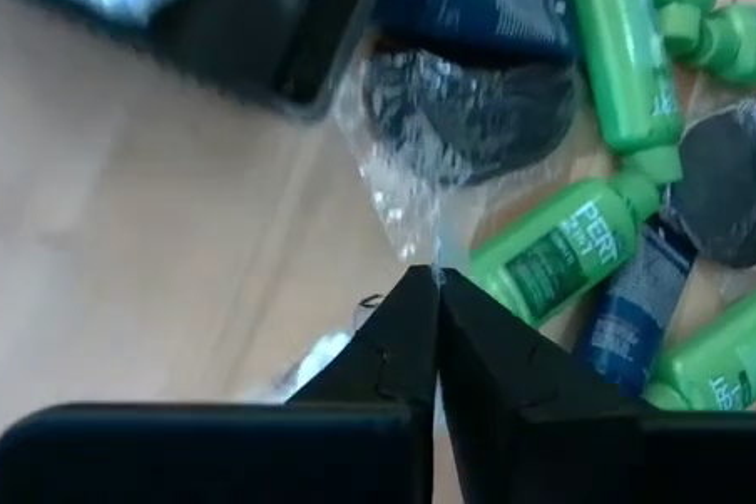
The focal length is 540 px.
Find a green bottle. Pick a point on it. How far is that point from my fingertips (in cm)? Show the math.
Where the fingertips would meet: pixel (431, 302), depth ≈ 11.0 cm
Green bottle: pixel (557, 252), depth ≈ 20.1 cm
Forward = object depth - fingertip depth = 20.1 - 11.0 = 9.1 cm
Right of the fingertips ≈ 5.5 cm
Down from the fingertips ≈ -0.3 cm
Total distance = √(forward² + right² + down²) = √(9.1² + 5.5² + (-0.3)²) = 10.6 cm
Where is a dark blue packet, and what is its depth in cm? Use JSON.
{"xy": [621, 337], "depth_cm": 20.8}
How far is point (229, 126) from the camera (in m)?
0.189
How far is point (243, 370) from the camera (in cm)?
18.3
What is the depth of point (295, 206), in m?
0.194
